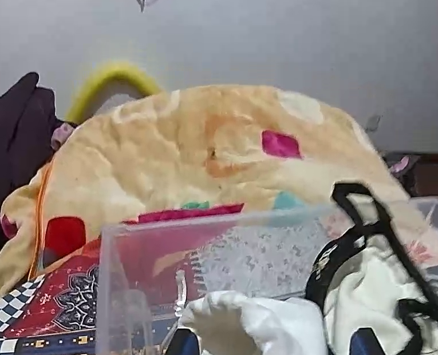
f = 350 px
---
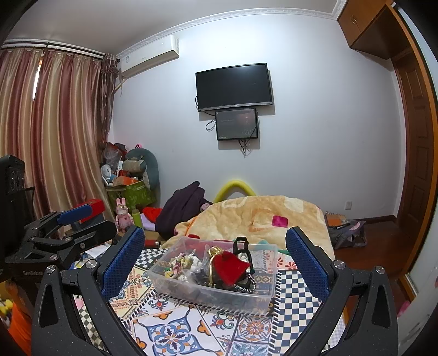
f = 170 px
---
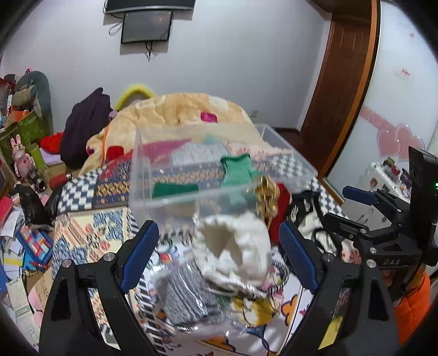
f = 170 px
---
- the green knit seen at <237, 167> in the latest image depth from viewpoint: 0.3 metres.
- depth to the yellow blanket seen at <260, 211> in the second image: 0.9 metres.
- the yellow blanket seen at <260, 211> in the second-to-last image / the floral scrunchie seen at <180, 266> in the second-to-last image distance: 0.6 metres.
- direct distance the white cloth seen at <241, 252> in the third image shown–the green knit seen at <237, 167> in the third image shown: 0.2 metres.
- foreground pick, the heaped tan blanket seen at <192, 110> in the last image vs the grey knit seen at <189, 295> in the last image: The grey knit.
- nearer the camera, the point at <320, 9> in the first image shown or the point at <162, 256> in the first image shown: The point at <162, 256> in the first image shown.
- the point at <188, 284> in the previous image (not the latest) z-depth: 0.3 metres.
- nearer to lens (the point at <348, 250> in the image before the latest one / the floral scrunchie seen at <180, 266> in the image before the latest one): The floral scrunchie seen at <180, 266> in the image before the latest one.
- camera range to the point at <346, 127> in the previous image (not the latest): 1.2 metres.
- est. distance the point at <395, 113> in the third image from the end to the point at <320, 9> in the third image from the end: 0.8 metres.
